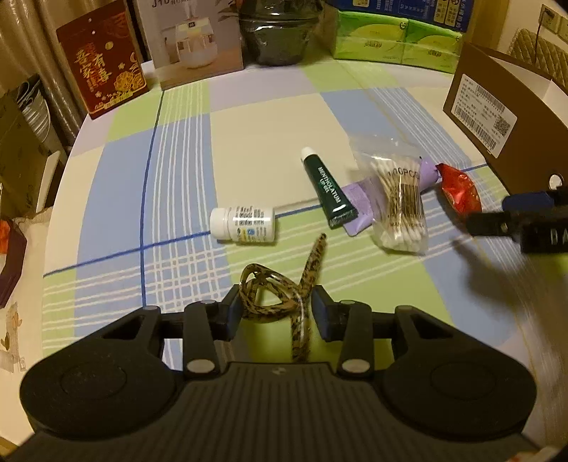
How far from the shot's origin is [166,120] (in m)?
0.28

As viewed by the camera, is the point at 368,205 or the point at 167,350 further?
the point at 368,205

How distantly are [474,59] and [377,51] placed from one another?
7.38 inches

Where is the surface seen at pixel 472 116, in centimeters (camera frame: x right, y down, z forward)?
(24.0, -13.6, 24.2)

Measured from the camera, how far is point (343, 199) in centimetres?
20.0

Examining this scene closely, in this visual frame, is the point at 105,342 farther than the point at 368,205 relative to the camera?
No

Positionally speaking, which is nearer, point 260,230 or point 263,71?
point 260,230

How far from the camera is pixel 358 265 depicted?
0.18 meters

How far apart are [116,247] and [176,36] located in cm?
28.0

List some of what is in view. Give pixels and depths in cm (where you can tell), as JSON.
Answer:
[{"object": "leopard-print band", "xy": [284, 284]}, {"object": "white pill bottle", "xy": [243, 226], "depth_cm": 18.2}, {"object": "checked tablecloth", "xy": [270, 135], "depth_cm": 26.0}]

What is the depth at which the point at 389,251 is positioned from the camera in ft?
0.62

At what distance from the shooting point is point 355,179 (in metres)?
0.23

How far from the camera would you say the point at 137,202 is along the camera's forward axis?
219mm

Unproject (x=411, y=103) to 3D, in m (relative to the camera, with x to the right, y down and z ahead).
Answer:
(0.179, -0.166, 0.299)

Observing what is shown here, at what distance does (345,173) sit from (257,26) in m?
0.24

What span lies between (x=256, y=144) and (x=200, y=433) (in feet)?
0.81

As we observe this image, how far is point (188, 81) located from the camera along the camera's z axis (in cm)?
33.0

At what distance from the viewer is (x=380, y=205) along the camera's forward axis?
186 mm
